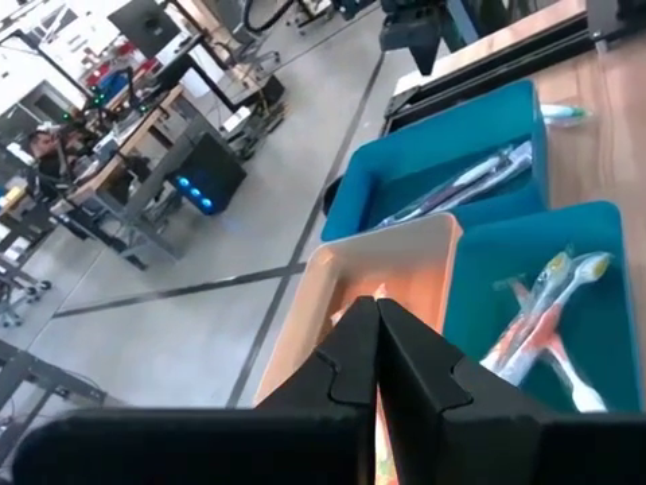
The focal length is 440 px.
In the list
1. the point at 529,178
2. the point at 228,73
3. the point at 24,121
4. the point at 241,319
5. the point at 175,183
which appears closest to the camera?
the point at 529,178

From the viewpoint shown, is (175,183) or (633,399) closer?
(633,399)

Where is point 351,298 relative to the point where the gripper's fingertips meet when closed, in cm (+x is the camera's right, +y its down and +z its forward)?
(2.1, 4.7, 41.4)

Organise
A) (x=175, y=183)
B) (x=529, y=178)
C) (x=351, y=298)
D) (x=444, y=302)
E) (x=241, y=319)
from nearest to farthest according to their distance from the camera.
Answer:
(x=444, y=302)
(x=529, y=178)
(x=351, y=298)
(x=241, y=319)
(x=175, y=183)

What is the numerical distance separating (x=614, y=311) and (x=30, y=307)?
6329mm

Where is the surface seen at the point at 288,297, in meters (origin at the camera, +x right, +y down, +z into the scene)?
(-0.171, 0.275, 2.212)

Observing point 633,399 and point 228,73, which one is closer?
point 633,399

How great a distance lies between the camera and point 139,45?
3.674 metres

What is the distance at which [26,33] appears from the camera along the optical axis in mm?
4221

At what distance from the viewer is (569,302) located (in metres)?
0.343

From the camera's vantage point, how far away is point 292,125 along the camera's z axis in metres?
3.914

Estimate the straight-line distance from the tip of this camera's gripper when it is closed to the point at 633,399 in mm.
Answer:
263

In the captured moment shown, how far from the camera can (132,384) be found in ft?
8.634

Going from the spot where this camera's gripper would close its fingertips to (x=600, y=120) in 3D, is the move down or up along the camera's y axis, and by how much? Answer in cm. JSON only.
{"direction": "up", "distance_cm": 15.2}

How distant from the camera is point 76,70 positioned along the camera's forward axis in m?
4.426

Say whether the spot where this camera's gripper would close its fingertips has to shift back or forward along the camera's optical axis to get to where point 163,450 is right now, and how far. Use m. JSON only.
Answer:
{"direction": "back", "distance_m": 0.074}

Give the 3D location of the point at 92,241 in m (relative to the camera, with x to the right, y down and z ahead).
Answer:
(-2.765, -0.008, 5.311)

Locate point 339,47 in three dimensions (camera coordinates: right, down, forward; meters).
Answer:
(0.180, -2.026, 4.530)

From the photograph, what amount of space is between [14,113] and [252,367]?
3715mm

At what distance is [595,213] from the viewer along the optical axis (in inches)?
12.52

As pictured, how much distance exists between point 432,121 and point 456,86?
162 millimetres

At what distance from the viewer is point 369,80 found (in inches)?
137.13

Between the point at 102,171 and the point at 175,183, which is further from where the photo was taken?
the point at 175,183

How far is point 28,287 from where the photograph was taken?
5.305 meters

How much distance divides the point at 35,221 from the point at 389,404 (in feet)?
21.752

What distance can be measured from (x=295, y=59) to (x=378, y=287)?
17.192ft

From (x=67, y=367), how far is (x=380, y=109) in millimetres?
3086
